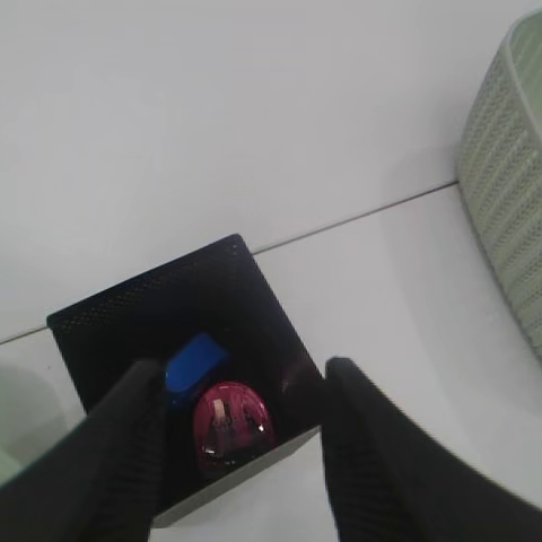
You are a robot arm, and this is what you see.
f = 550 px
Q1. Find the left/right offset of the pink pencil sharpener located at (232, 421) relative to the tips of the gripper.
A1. left 0.3 cm

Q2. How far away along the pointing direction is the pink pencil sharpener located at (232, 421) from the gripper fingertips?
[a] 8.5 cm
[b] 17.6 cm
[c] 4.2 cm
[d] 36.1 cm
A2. c

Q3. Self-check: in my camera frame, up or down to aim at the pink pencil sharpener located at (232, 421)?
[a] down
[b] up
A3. a

